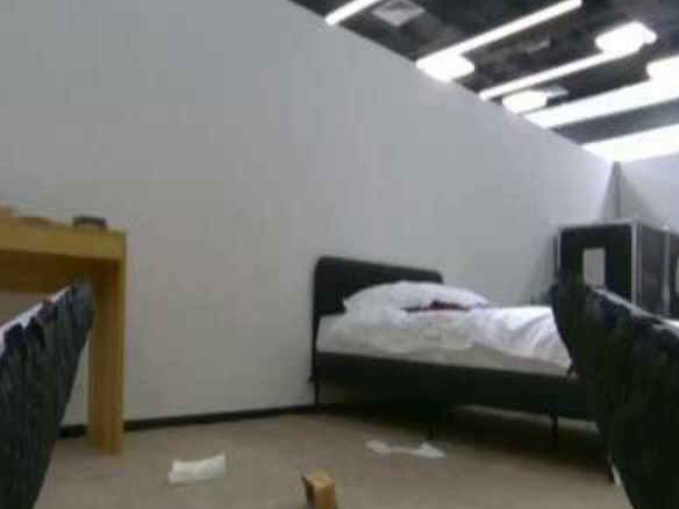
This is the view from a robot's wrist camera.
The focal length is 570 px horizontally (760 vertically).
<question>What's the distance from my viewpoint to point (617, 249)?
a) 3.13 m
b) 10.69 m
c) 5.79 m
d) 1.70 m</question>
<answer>c)</answer>
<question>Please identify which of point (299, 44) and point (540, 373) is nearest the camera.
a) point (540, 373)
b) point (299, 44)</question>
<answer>a)</answer>
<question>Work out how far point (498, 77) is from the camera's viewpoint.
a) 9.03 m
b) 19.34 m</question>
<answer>a)</answer>
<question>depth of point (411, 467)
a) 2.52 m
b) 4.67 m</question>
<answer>a)</answer>
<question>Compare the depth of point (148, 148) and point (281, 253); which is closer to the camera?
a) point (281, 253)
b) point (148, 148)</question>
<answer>b)</answer>
